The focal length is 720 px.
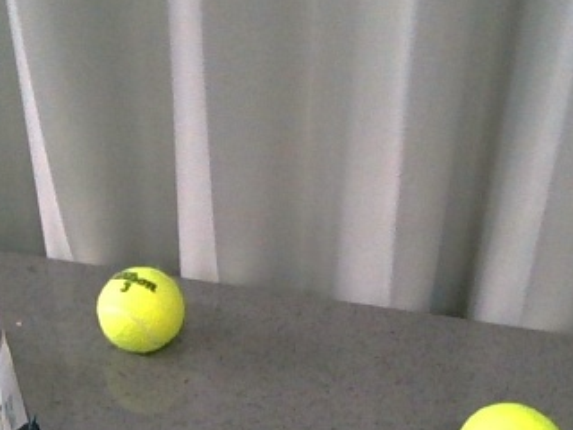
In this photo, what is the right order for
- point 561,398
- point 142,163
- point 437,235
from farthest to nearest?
point 142,163 > point 437,235 > point 561,398

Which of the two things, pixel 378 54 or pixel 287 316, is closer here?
pixel 378 54

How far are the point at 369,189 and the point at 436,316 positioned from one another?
5.39 inches

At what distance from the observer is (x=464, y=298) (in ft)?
2.200

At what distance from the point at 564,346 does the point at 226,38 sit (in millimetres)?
387

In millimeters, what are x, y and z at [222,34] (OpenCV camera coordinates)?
(-50, -140, 577)

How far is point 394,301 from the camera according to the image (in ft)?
2.158

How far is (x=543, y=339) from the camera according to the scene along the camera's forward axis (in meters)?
0.626

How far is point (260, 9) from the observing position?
1.904 ft

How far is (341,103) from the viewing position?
2.013 feet

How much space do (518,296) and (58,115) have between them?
436 mm

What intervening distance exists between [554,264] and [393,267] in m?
0.136

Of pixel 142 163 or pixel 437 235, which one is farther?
pixel 142 163

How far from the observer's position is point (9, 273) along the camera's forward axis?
0.695m

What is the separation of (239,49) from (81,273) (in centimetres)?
27.5

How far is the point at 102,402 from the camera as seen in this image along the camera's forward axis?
1.727ft

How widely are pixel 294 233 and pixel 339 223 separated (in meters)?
0.048

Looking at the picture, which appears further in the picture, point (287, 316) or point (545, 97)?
point (287, 316)

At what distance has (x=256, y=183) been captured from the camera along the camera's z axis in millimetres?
651

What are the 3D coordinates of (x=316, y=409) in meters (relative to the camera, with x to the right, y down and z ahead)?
(0.022, 0.147, 0.527)

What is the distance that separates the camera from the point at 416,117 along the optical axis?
0.574 metres

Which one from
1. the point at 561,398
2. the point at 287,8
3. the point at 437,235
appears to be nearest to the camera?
the point at 561,398

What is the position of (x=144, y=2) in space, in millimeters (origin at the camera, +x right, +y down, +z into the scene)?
(-119, -175, 611)
